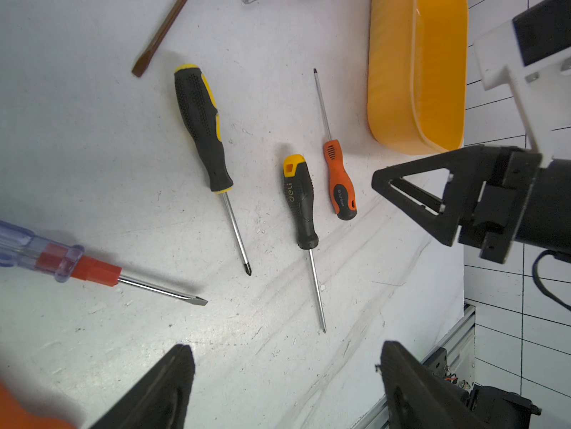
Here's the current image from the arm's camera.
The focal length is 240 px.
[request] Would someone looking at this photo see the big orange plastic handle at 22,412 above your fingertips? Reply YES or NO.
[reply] NO.
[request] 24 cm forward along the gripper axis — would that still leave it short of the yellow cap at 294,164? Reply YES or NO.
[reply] NO
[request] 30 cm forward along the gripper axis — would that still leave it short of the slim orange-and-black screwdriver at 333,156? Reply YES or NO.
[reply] NO
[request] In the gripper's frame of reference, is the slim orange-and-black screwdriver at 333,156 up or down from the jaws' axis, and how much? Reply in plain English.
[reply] In the eye-in-hand camera, the up/down gap between the gripper's aim and the slim orange-and-black screwdriver at 333,156 is 2.4 cm up.
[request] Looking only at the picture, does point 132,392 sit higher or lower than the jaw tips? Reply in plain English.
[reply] In the picture, point 132,392 appears lower than the jaw tips.
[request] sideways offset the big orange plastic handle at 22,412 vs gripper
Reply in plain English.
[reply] The lateral offset of the big orange plastic handle at 22,412 from the gripper fingertips is 13.2 cm left.
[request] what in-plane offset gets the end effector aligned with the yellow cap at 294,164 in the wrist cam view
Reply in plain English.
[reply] To center the yellow cap at 294,164 on the tool axis, the gripper moves 1.5 cm right and 2.8 cm up.
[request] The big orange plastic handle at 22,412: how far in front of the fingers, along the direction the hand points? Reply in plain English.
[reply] Depth-wise, along the approach, the big orange plastic handle at 22,412 lies in front of the fingers by 0.5 cm.
